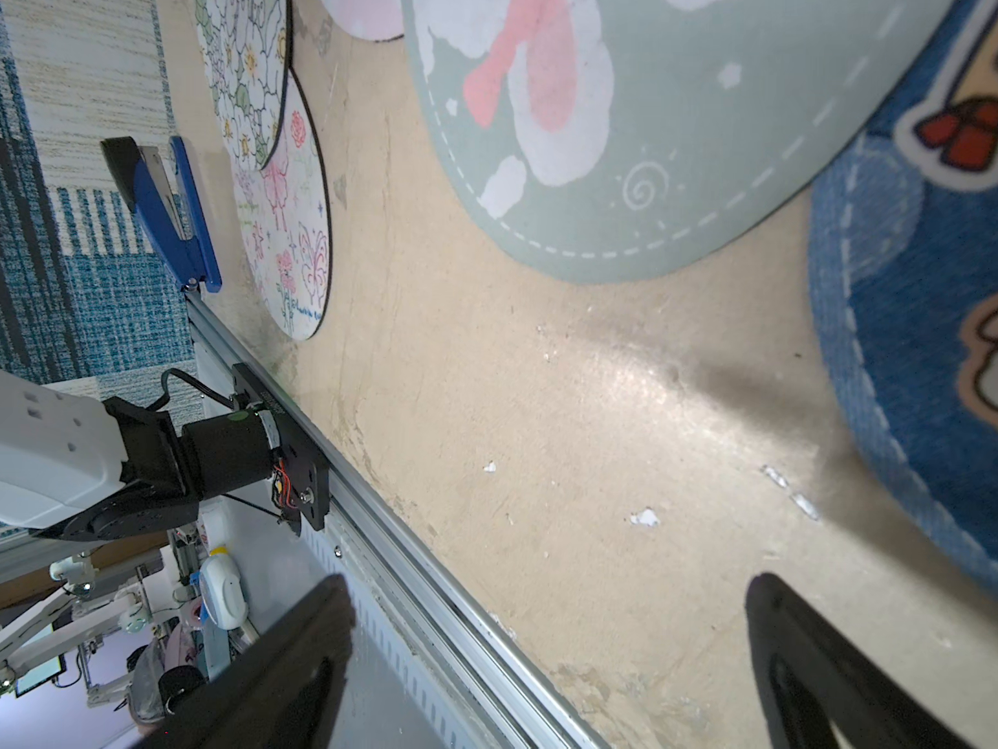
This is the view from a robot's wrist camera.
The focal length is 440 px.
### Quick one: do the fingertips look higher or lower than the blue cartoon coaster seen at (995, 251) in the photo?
Lower

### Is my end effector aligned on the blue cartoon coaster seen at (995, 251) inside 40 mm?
No

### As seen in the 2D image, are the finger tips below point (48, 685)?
No

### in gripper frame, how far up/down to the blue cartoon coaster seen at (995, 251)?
68 mm up

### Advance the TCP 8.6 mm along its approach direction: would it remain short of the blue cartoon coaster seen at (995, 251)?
Yes

